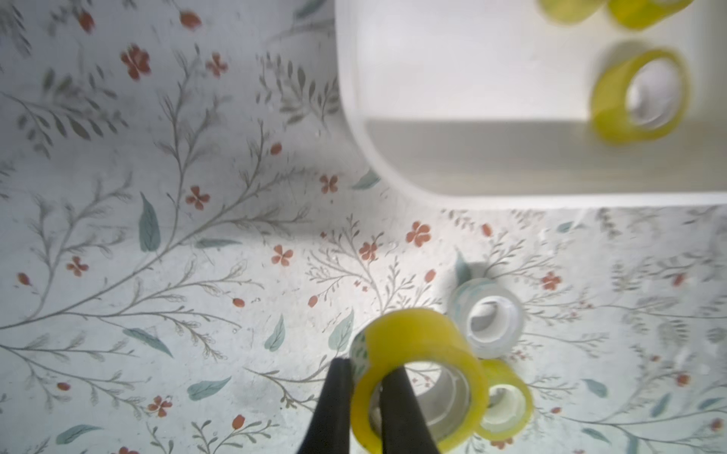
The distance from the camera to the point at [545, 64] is 16.3cm.
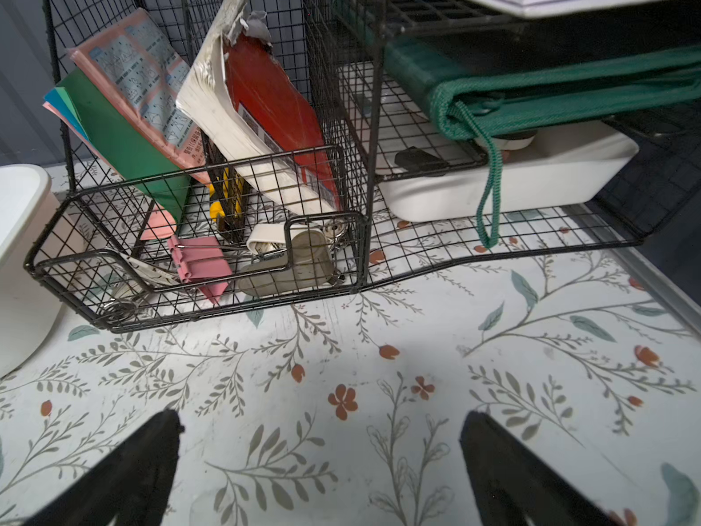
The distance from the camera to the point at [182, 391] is 17.6cm.
